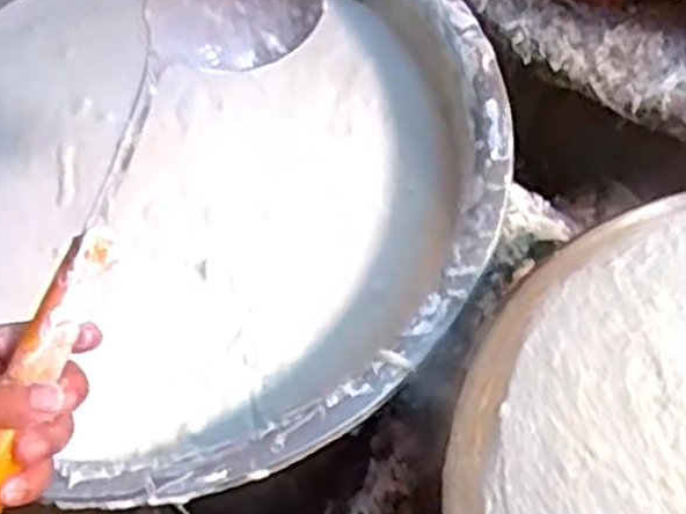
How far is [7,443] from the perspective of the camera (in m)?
0.40

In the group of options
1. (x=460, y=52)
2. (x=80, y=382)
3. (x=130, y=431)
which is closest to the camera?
(x=80, y=382)

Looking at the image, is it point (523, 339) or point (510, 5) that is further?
point (510, 5)

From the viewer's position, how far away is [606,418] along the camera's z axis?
47.4cm

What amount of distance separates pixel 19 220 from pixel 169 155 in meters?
0.12

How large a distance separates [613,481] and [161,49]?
0.32 meters

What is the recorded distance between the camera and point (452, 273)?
580mm

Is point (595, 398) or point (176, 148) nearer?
point (595, 398)

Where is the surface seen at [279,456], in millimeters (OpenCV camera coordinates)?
(-37, 118, 530)

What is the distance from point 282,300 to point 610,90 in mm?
303

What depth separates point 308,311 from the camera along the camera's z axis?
25.39 inches

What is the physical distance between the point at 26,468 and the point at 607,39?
1.755 ft

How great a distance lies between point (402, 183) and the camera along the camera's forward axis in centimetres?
67.7

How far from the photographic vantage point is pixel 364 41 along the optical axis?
2.393ft

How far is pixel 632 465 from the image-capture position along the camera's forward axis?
1.505 feet

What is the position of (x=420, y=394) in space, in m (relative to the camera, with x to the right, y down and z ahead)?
(0.051, 0.092, 0.604)

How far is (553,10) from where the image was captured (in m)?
0.74

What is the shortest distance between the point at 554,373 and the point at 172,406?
10.27 inches

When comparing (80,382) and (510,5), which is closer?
(80,382)

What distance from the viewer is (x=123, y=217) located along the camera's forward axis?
0.68 meters

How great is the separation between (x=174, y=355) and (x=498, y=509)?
268 mm

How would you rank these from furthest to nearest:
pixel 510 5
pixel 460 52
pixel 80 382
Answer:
pixel 510 5
pixel 460 52
pixel 80 382

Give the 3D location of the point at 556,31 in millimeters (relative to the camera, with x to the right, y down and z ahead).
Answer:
(169, -178, 731)
